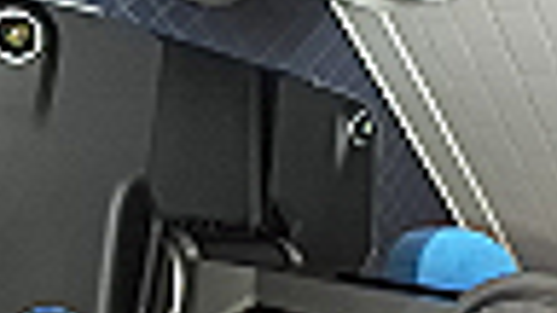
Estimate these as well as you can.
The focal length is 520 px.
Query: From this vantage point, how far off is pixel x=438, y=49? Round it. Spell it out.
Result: one hundred fifteen centimetres
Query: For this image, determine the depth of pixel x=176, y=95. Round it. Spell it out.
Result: sixty-nine centimetres
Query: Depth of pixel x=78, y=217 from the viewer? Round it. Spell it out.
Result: fifty-six centimetres
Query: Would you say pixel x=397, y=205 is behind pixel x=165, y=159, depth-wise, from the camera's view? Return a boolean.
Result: true
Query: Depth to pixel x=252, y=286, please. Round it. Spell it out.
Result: forty-eight centimetres
